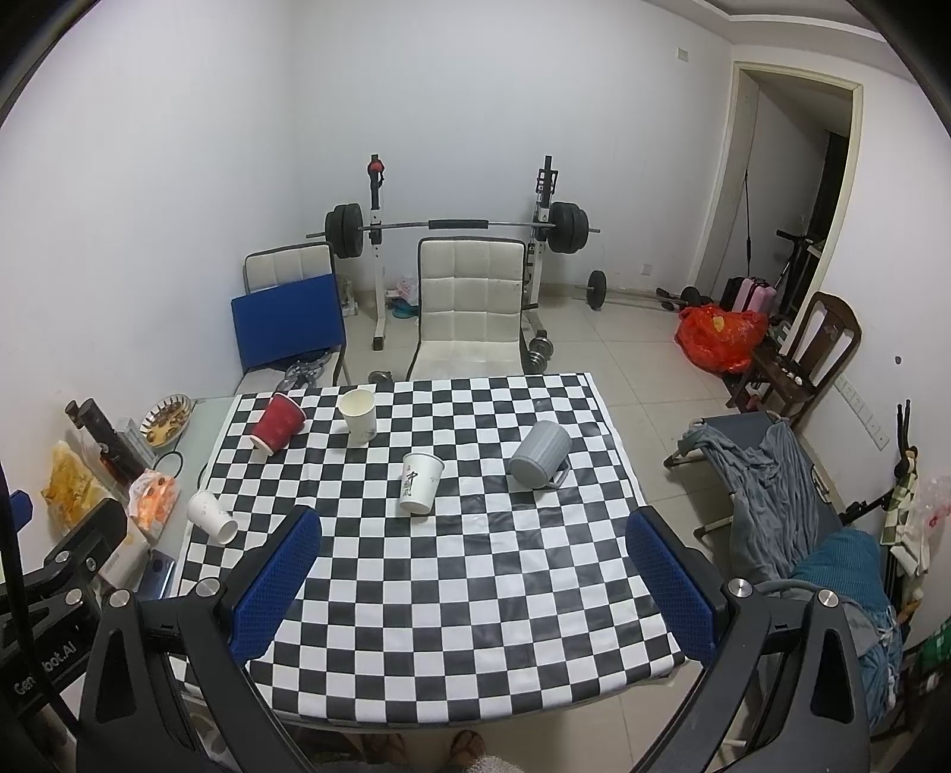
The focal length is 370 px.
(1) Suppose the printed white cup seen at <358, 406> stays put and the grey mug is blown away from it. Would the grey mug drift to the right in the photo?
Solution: Yes
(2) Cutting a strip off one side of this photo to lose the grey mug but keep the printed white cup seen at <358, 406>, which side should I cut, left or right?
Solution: Right
